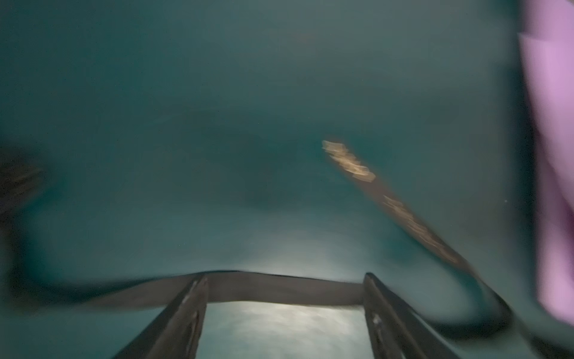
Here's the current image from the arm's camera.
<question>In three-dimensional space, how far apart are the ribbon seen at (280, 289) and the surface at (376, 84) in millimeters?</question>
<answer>249 millimeters</answer>
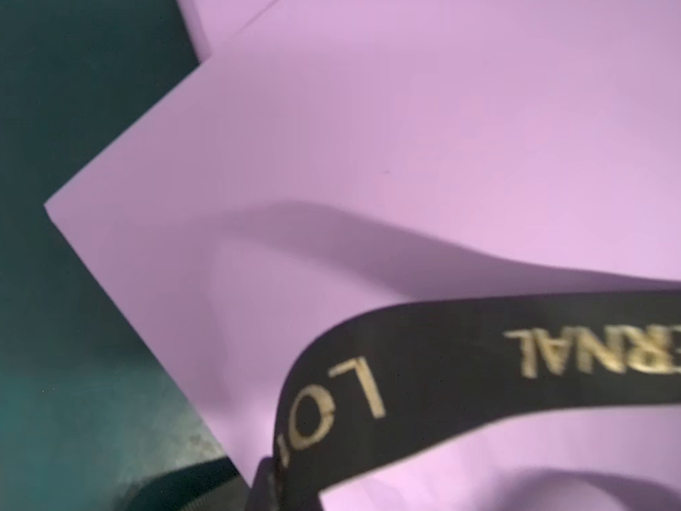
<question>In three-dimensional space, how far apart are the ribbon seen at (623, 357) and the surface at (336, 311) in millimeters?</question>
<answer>76 millimeters</answer>
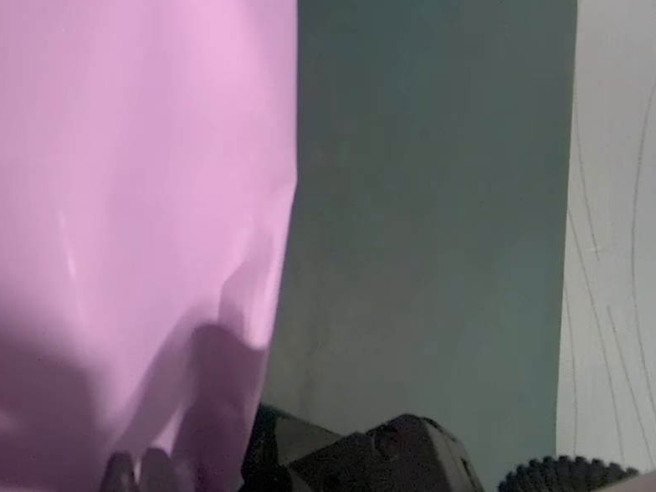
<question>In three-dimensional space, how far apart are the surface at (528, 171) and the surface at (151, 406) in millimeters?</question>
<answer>448 millimeters</answer>
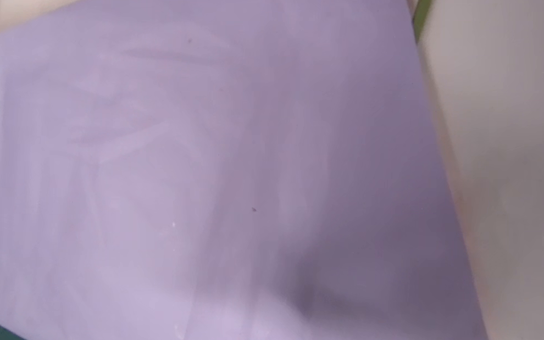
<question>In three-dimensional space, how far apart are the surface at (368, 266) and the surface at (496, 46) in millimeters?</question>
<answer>80 millimeters</answer>
